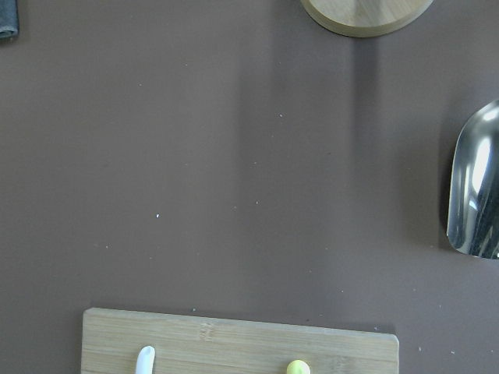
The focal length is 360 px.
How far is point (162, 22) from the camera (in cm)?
42.2
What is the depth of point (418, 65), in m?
0.362
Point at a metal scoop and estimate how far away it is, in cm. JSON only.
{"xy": [473, 199], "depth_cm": 32.4}
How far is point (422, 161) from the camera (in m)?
0.355
